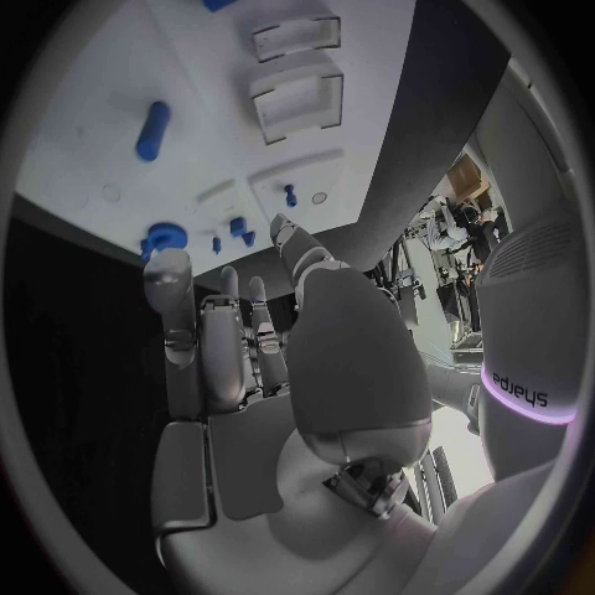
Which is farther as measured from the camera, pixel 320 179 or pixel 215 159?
pixel 320 179

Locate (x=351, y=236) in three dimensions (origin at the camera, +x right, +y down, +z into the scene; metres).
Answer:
(0.141, -0.121, 0.384)

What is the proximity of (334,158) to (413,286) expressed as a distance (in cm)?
178.3

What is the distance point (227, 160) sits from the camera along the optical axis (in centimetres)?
13.9

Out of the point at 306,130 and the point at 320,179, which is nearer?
the point at 306,130

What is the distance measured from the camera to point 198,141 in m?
0.108

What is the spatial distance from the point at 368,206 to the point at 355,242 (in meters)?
0.143

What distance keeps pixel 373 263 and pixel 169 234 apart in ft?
2.259

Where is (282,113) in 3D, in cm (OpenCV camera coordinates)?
(-0.9, -11.2, 9.7)

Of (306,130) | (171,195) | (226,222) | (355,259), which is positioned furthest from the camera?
(355,259)

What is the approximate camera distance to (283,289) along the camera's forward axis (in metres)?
0.660

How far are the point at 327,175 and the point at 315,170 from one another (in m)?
0.021

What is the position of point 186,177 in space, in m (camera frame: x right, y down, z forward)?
(-0.112, -0.100, 0.135)

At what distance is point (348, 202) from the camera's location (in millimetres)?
250

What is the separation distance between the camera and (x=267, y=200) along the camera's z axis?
0.664 ft

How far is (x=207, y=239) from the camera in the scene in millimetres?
247

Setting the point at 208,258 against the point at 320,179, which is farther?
the point at 208,258

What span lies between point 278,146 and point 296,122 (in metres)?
0.040

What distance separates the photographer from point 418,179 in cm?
21.4

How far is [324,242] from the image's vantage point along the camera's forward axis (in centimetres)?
38.4

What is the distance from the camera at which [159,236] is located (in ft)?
0.592

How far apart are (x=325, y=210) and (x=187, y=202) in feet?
0.661

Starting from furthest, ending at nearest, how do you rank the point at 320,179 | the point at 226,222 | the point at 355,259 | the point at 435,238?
the point at 435,238, the point at 355,259, the point at 226,222, the point at 320,179
